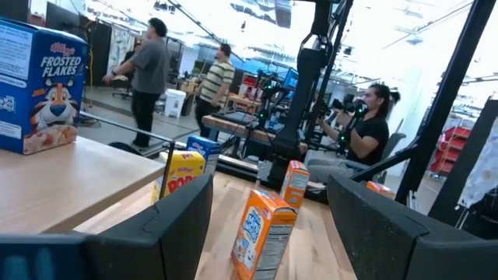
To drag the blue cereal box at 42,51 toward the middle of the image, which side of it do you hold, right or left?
Right.
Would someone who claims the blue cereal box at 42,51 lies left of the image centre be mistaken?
No.
